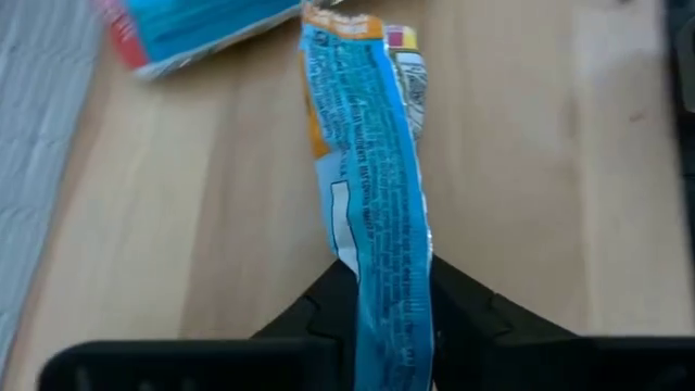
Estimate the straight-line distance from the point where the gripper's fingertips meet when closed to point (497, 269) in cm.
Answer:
5.0

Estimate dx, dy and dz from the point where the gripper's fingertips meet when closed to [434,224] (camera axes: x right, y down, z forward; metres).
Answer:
(0.021, -0.010, 0.021)

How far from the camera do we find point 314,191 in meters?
0.128

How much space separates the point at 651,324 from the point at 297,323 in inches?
5.79

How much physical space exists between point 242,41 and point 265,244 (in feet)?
0.260

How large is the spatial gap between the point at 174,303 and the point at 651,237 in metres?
0.183

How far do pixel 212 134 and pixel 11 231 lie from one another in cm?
7.0

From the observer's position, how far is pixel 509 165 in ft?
0.458

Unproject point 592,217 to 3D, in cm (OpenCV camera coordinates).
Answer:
(9.7, 0.8, 14.0)

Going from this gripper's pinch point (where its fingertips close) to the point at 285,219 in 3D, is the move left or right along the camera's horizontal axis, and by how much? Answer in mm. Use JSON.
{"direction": "left", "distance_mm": 33}

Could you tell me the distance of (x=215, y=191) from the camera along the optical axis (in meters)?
0.123

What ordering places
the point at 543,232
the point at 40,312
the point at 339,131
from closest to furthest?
the point at 339,131
the point at 40,312
the point at 543,232

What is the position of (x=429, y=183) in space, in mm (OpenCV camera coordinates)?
(30, -6, 134)

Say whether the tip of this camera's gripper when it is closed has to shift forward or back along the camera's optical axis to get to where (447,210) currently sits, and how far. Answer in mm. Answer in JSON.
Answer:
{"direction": "forward", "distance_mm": 23}

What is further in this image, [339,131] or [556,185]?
[556,185]

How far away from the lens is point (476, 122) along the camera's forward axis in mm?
142

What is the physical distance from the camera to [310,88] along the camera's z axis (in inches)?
3.66

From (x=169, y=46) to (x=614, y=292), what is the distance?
18.3cm

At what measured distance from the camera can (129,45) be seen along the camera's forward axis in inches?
4.39

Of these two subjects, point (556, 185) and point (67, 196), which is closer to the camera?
point (67, 196)

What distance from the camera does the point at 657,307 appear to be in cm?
13.6

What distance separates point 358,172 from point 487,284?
0.247 ft

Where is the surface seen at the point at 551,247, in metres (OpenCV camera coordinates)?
(0.078, 0.019, 0.135)

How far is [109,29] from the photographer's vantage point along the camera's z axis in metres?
0.129

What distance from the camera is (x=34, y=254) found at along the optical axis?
11.1 centimetres

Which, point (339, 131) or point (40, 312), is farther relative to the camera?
point (40, 312)

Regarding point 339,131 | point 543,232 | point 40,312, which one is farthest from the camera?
point 543,232
